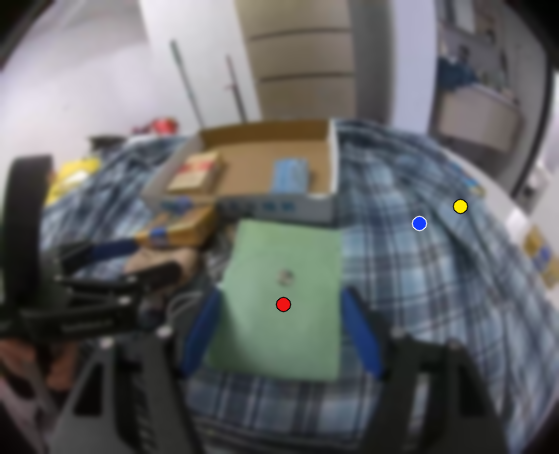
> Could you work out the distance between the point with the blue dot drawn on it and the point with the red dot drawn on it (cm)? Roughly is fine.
~18 cm
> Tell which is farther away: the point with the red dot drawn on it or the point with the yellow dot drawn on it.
the point with the yellow dot drawn on it
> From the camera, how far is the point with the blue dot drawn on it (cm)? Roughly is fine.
~19 cm
